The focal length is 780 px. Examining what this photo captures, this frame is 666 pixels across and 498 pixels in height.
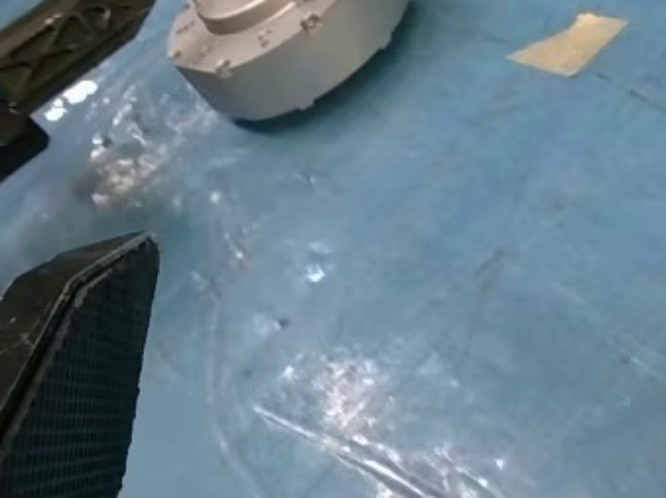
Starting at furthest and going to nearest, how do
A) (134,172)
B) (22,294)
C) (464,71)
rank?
(134,172), (464,71), (22,294)

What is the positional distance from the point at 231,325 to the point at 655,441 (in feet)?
0.406

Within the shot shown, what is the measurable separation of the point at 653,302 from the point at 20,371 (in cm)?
13.7

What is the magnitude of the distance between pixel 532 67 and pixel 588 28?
2.0 centimetres

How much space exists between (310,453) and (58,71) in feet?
0.500

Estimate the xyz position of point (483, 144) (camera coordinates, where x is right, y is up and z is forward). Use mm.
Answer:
(44, 30, 225)

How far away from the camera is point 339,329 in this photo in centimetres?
21.0

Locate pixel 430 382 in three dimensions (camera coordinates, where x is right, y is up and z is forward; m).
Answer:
(0.023, -0.031, 0.185)

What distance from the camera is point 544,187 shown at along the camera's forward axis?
20.2cm

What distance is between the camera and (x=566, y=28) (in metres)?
0.236

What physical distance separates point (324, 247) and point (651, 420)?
0.355ft

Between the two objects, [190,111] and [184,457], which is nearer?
[184,457]

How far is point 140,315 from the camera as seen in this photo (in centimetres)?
9.7

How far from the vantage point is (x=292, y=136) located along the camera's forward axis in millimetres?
279

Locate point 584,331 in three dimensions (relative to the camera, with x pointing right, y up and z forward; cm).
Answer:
(5.5, -1.8, 17.1)

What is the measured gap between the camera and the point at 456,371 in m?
0.183

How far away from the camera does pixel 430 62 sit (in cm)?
26.3

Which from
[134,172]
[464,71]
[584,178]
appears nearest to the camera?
[584,178]

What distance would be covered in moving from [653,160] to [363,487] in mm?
103

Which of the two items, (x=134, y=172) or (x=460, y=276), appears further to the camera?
(x=134, y=172)

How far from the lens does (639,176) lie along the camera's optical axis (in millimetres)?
188

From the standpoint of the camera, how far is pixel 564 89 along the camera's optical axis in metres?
0.221
